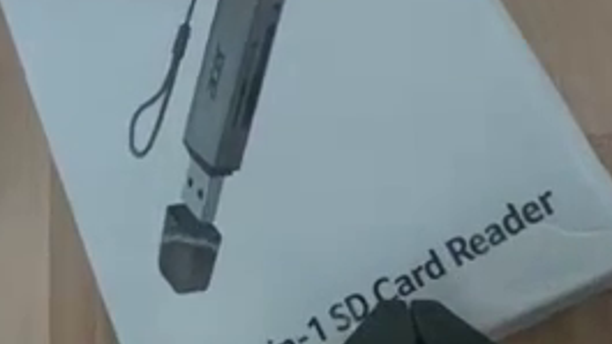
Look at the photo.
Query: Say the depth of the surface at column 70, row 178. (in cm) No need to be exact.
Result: about 12 cm
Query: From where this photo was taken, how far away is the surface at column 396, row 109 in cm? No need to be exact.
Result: about 10 cm
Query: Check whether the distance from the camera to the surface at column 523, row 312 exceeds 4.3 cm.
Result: yes
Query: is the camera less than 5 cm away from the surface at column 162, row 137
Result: no
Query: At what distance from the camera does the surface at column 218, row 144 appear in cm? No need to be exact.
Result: about 11 cm
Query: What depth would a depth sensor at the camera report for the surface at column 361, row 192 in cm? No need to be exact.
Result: about 10 cm
